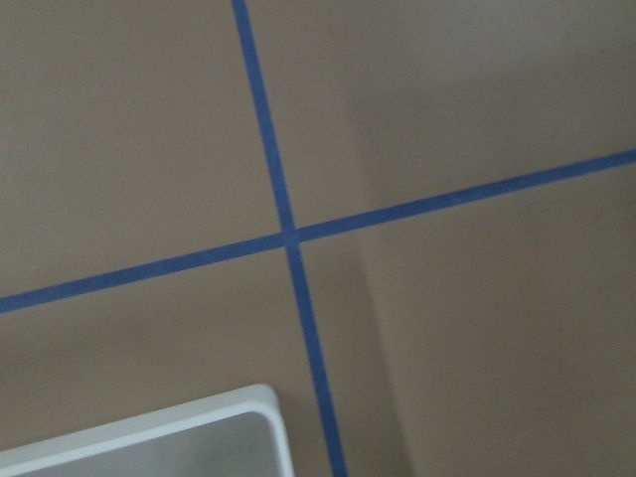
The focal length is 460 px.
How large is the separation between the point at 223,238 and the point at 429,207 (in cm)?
14.4

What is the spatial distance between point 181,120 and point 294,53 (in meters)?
0.09

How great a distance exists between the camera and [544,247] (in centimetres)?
32.3

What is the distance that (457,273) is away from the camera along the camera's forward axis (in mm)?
318

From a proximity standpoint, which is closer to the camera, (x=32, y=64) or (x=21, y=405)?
(x=21, y=405)

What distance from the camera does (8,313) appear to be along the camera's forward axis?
30.1 cm

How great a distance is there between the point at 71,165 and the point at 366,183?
0.661 feet

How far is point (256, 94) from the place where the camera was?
1.066 feet

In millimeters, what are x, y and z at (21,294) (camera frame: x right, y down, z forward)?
(-195, 35, 303)

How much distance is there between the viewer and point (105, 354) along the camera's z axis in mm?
301

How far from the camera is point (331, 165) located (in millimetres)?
322

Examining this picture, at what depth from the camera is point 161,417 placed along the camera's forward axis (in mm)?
287

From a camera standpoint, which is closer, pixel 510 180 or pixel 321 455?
pixel 321 455

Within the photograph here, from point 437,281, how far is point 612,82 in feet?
0.65

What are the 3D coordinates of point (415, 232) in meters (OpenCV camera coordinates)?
(0.067, -0.006, 0.320)

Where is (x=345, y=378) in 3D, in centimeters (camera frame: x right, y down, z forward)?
(1.8, 9.1, 30.7)

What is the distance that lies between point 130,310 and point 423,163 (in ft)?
0.73

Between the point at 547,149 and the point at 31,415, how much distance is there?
392 millimetres

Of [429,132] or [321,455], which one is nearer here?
[321,455]

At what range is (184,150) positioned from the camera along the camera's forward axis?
31.8 centimetres

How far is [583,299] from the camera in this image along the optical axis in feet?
1.05
